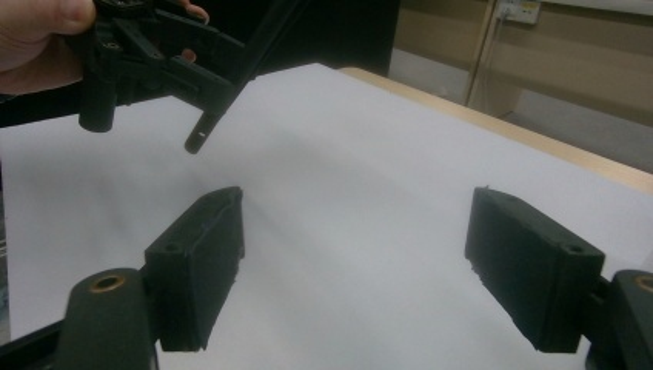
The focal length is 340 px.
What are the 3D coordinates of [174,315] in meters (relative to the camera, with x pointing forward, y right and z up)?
(0.068, -0.031, -0.026)

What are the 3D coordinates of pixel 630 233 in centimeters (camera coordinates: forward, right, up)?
(28.9, 26.5, -4.1)

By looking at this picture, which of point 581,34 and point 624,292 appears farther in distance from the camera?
point 581,34

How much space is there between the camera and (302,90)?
0.534 metres

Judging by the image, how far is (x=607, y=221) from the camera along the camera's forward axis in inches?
11.84

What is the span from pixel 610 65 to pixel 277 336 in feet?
5.454

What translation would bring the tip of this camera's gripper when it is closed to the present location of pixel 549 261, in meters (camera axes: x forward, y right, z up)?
(-0.042, 0.038, -0.008)

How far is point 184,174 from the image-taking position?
0.339m

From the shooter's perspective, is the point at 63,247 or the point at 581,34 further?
the point at 581,34

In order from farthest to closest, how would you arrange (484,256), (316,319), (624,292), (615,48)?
(615,48) > (316,319) > (484,256) > (624,292)

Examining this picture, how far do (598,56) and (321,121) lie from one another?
1.437m

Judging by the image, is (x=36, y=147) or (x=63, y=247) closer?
(x=63, y=247)

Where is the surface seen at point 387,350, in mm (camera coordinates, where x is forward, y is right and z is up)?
(200, 37, -99)

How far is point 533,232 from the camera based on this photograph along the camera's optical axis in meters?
0.075

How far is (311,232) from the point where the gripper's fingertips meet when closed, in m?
0.171

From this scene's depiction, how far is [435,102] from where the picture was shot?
0.563 metres

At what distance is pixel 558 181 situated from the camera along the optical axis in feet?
1.148

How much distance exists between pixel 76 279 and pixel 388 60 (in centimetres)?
147.7

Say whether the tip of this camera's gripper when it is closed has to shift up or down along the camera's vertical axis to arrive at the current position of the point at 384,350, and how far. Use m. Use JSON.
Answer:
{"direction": "down", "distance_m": 0.090}

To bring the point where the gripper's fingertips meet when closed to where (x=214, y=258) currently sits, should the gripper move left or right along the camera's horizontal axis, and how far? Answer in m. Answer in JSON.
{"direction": "left", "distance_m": 0.035}

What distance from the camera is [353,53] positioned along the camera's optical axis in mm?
1598

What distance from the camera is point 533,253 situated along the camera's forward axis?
2.97 inches

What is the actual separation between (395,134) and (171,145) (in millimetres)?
269

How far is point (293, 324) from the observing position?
21.2 centimetres

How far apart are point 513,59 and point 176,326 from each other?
1820mm

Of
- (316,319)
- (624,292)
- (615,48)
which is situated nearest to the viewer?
(624,292)

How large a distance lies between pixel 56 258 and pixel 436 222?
0.303m
